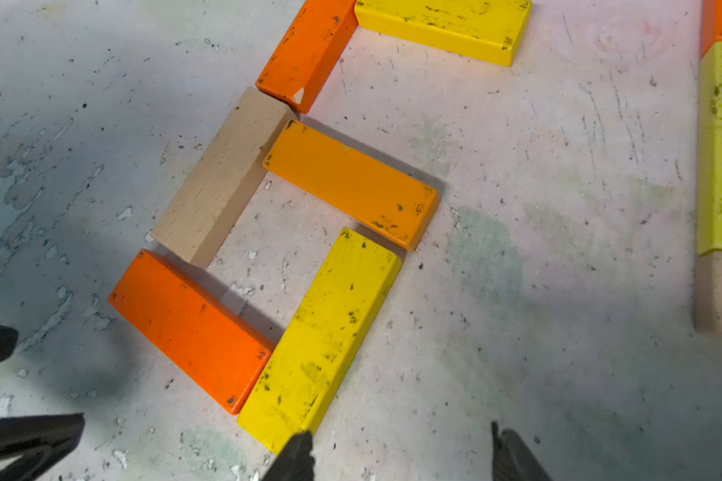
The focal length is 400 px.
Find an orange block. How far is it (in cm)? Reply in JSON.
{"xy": [181, 318], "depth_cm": 19.0}
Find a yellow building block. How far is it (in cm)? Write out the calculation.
Position in the image: (305, 368)
Edge pixels: (287, 328), (351, 362)
Span in pixels = √((351 - 287)² + (362 - 328)²) = 72 px
Real span ≈ 3.2 cm
Distance = focal length · real span / span in pixels = 400 · 3.2 / 72 = 17.8 cm
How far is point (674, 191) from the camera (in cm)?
17.7
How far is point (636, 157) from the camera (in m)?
0.184
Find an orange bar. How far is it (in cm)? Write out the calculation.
Position in the image: (305, 57)
Edge pixels: (296, 15), (346, 45)
Span in pixels = √((346 - 296)² + (45 - 15)²) = 58 px
Real span ≈ 3.2 cm
Distance = focal length · real span / span in pixels = 400 · 3.2 / 58 = 22.1 cm
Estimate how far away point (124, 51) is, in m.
0.270
